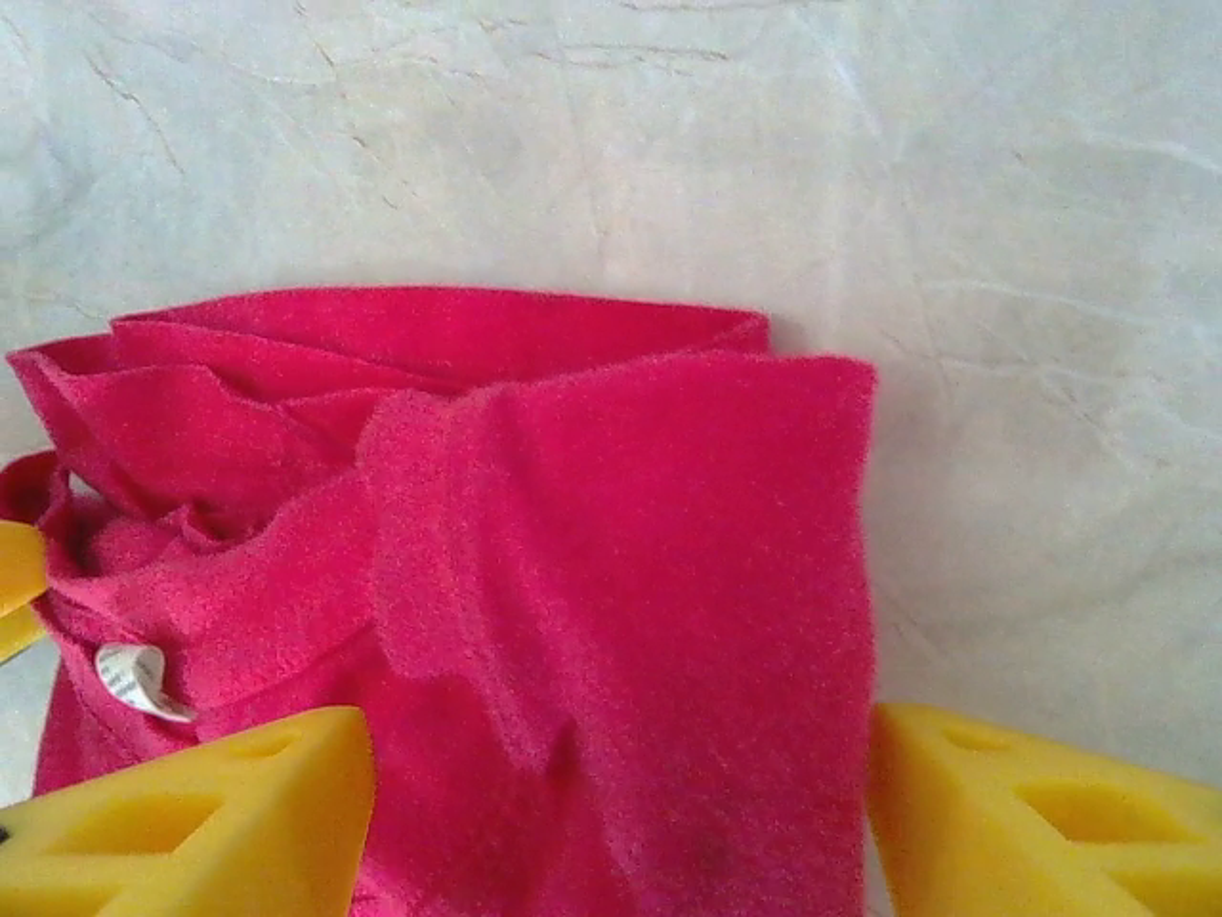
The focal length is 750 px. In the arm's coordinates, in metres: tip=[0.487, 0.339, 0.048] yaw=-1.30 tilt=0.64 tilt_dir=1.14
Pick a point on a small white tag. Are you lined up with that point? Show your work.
Small white tag: pixel (128, 669)
Spot straight below the gripper: (614, 744)
Offset right in the image ≈ -0.097 m
Offset up in the image ≈ -0.004 m
Image right, in the arm's axes = (cos(yaw), sin(yaw)) = (cos(-1.30), sin(-1.30)) = (0.267, -0.964)
Image up, in the arm's axes = (-sin(yaw), cos(yaw)) = (0.964, 0.267)
Move = offset right × image right + offset up × image up = -0.097 × (0.267, -0.964) + (-0.004) × (0.964, 0.267) = (-0.030, 0.092) m
New position = tip + move = (0.487, 0.339) + (-0.030, 0.092) = (0.457, 0.431) m
Length of the move = √((-0.030)² + 0.092²) = 0.097 m
Lined up (within 0.02 m)? 0.097 ≥ 0.02, so no
